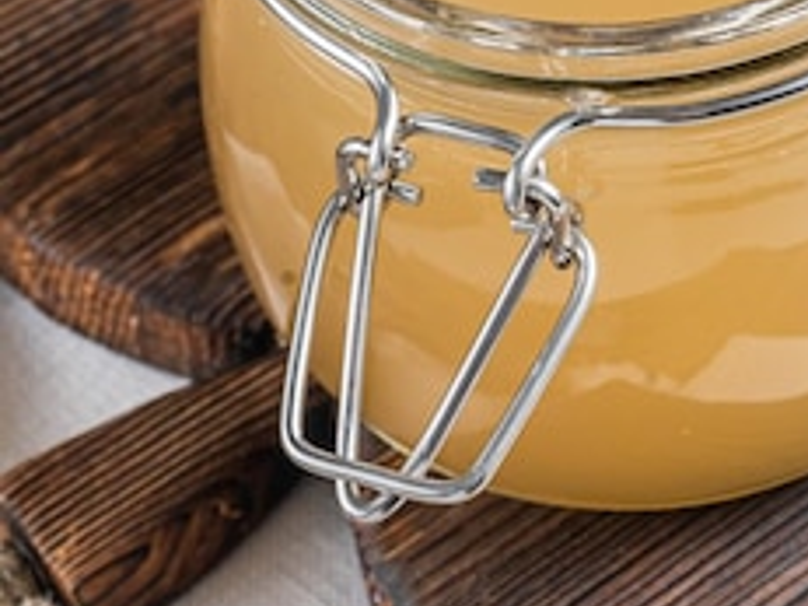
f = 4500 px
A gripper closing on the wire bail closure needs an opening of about 0.03 m.
